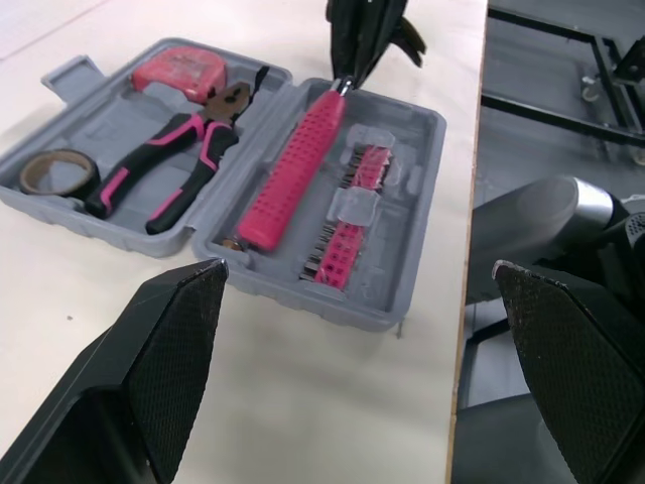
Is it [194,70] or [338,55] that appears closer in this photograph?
[338,55]

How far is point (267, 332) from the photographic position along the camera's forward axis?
0.193m

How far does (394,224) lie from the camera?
24.4cm

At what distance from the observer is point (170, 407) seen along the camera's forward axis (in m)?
0.068

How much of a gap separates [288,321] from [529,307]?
13.1cm

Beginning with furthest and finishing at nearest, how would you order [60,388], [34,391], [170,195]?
[170,195] → [34,391] → [60,388]

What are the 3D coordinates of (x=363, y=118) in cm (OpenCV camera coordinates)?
(2.9, -9.4, 31.3)

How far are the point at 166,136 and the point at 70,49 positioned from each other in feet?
0.543

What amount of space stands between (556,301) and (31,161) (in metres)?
0.276

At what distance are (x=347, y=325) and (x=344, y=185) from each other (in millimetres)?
99

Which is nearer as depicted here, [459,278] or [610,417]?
[610,417]

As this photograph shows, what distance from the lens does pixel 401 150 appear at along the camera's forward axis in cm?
29.2

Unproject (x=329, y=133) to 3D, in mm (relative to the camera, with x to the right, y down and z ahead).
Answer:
(1, -64, 243)

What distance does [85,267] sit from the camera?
201 millimetres

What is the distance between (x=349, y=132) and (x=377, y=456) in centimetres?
21.4

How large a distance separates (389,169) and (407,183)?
16mm

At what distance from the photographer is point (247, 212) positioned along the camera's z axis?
0.215m

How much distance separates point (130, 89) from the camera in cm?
29.0

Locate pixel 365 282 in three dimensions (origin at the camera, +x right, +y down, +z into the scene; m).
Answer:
(0.021, 0.024, 0.214)

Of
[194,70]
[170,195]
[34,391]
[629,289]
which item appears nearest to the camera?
[34,391]

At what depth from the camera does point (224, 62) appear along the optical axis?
317 mm

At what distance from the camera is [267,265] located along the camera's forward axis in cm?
21.4

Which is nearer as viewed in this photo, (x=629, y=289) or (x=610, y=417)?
(x=610, y=417)
